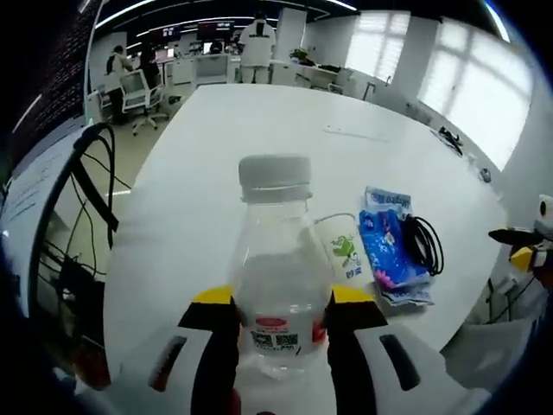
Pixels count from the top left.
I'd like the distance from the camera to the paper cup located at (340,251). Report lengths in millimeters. 171 mm
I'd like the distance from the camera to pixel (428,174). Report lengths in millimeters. 460 mm
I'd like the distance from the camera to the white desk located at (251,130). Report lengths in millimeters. 419 mm
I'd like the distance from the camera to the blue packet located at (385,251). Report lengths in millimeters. 222 mm
